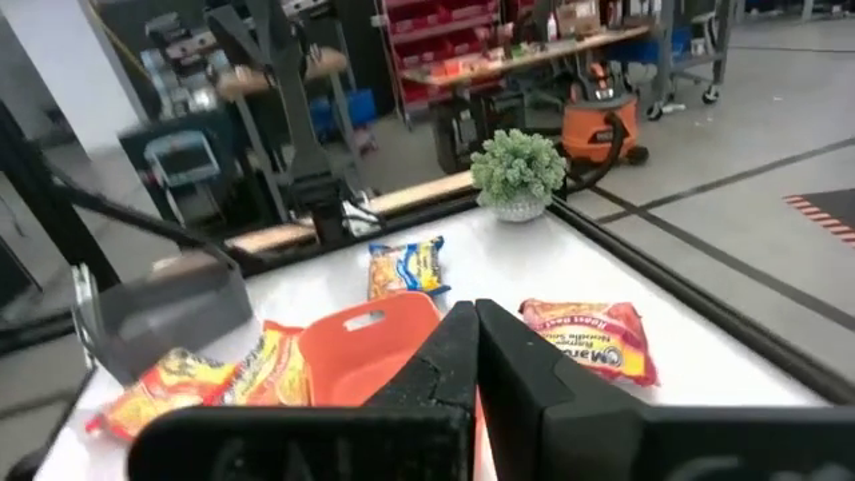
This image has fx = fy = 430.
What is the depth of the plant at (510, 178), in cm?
63.8
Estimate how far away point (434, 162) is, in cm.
339.0
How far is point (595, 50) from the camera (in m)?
3.289
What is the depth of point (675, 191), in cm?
236.0
